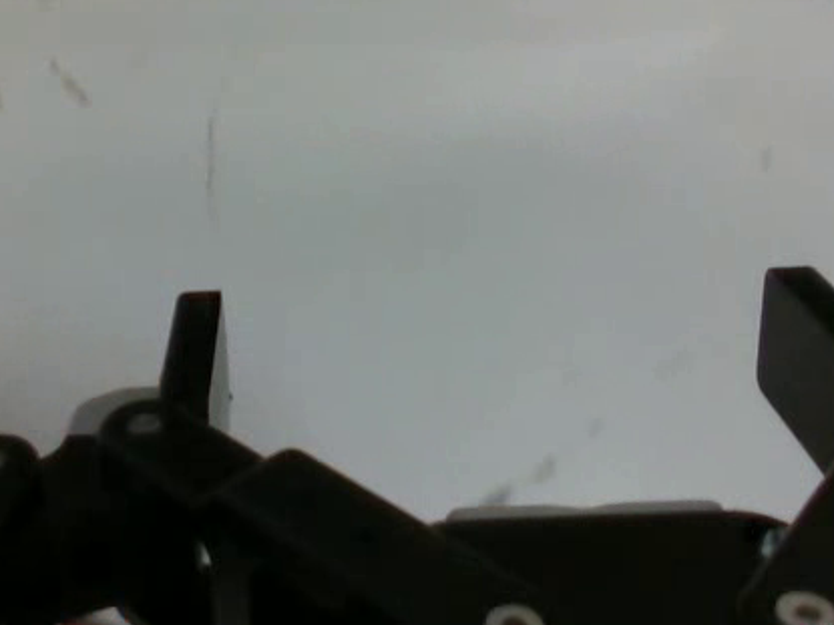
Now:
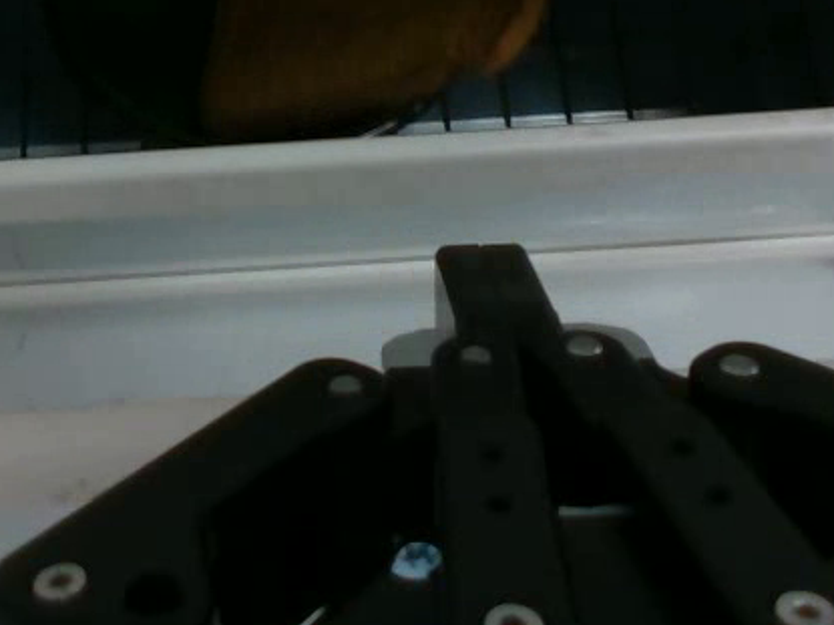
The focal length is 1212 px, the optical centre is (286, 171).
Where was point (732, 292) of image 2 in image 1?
out of view
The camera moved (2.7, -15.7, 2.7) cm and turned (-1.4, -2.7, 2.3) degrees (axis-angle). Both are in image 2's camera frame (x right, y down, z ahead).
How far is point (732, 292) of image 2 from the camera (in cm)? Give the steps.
Match in image 1: out of view, so can't triangulate
Estimated depth ≈ 51.3 cm
